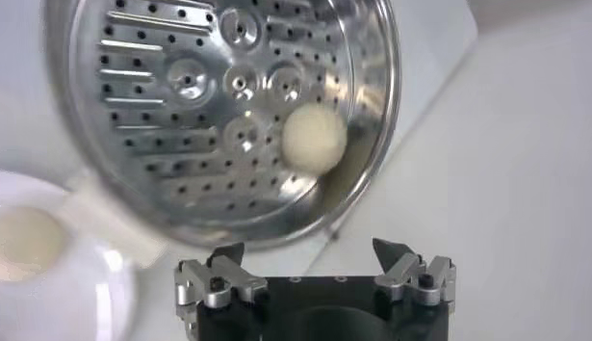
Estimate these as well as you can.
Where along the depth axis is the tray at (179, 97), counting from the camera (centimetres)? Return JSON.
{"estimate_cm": 29.4}

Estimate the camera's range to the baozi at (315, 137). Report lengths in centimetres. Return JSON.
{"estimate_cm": 33.7}

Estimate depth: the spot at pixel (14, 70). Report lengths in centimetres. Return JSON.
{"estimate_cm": 34.6}

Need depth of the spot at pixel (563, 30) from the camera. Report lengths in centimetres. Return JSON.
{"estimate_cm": 59.8}

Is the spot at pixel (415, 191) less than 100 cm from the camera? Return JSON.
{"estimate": true}

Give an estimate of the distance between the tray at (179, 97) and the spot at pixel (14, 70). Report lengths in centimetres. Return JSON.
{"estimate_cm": 21.1}

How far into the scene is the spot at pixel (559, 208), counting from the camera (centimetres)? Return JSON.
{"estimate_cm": 39.2}

